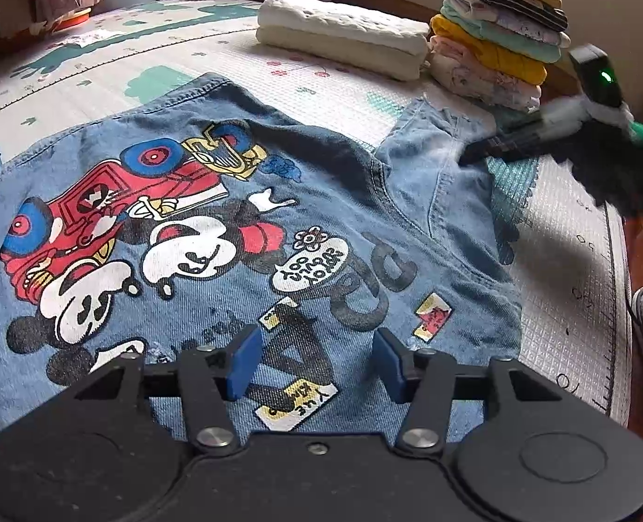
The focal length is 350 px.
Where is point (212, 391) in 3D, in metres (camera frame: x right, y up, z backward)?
(-0.026, -0.031, -0.076)

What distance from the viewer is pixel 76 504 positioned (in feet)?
0.11

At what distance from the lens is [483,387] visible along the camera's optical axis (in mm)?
88

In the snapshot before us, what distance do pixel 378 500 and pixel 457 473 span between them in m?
0.01

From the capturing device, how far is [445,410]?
2.71 inches

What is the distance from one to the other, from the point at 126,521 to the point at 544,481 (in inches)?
2.77

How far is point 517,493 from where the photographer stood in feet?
0.14

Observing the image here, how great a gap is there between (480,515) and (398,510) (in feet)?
0.05

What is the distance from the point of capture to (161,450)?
2.12 inches

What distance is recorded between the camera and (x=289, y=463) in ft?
0.18

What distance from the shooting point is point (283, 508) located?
0.04 metres

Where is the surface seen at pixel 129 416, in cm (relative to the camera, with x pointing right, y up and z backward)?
(-4.1, -3.3, -6.0)

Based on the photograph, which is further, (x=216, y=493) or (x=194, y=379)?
(x=194, y=379)

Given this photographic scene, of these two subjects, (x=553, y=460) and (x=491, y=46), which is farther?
(x=491, y=46)

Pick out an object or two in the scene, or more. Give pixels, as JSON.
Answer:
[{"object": "denim jacket", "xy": [205, 217]}, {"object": "folded white towel", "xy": [340, 33]}]

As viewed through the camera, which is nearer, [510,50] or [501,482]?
[501,482]

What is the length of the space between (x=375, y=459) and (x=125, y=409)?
53mm

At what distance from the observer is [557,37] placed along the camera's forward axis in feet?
1.10
